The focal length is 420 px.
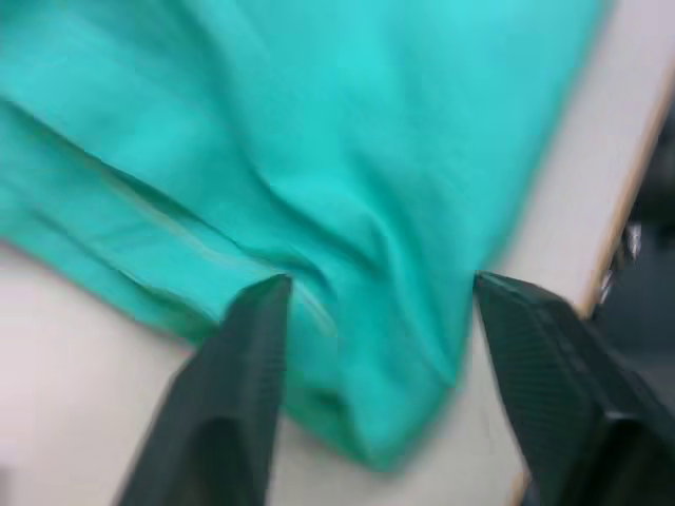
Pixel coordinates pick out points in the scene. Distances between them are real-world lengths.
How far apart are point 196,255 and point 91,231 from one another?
0.095ft

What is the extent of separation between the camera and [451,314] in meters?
0.099

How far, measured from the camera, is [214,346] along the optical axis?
0.221 feet

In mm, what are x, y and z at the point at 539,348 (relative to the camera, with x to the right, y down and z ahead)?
(33, 16, 68)

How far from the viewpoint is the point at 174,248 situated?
0.363ft

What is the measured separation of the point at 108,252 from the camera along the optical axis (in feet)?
0.357

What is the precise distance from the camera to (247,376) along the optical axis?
2.45 inches

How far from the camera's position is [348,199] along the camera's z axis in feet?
0.342

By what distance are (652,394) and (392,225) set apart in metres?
0.062

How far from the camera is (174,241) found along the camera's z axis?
0.111 m

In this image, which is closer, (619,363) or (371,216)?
(619,363)

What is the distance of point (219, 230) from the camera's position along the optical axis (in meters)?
0.111

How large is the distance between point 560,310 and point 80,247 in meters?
0.117

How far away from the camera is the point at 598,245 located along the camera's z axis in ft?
0.485

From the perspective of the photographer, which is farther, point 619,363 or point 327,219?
point 327,219

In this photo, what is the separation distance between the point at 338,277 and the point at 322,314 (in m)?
0.010

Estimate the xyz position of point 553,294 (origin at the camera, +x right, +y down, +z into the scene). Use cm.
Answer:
(4.2, 0.8, 7.9)

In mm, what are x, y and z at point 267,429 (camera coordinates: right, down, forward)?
(-11, 29, 67)

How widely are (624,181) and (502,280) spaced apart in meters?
0.102

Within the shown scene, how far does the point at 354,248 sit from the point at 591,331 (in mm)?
54
